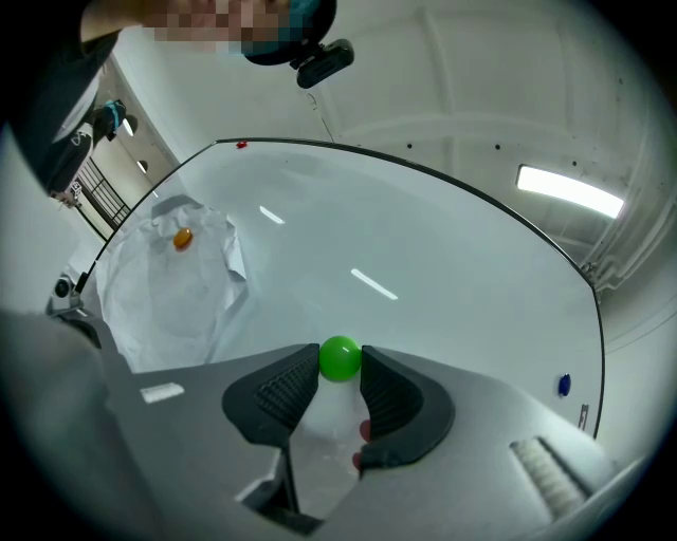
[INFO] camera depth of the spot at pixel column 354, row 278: 5.3 inches
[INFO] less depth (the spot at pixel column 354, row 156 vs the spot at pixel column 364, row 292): The spot at pixel column 364, row 292
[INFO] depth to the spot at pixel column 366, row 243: 6.1 inches
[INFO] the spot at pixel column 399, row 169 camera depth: 9.2 inches
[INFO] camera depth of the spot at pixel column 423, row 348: 4.2 inches
